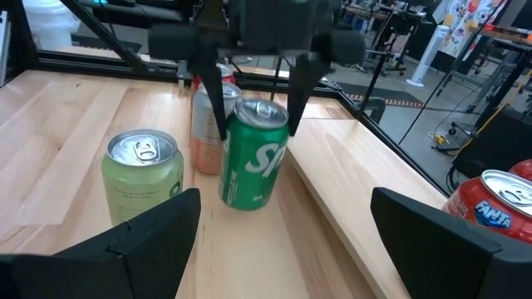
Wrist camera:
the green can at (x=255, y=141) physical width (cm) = 6.1
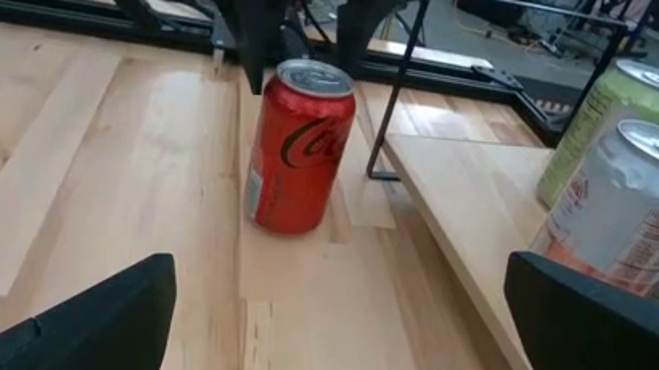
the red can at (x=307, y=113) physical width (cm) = 6.2
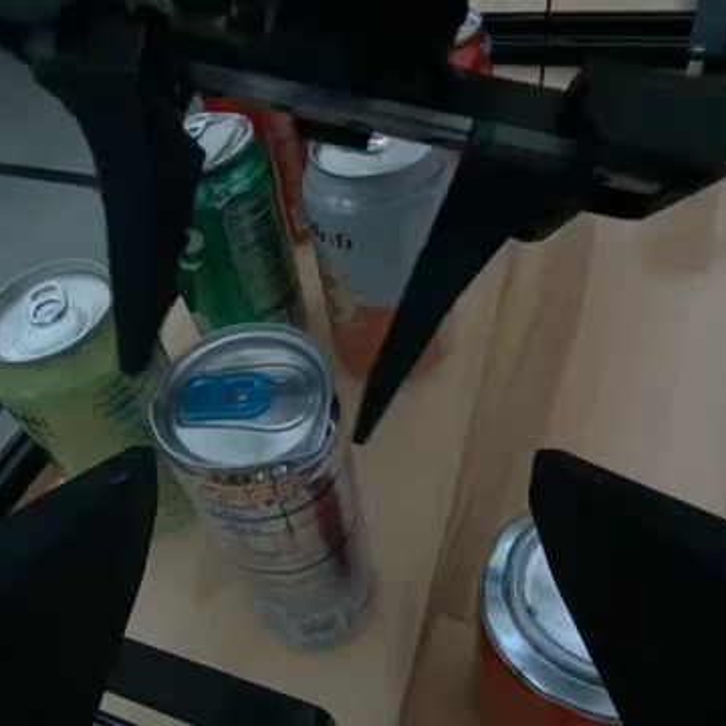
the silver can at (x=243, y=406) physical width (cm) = 4.4
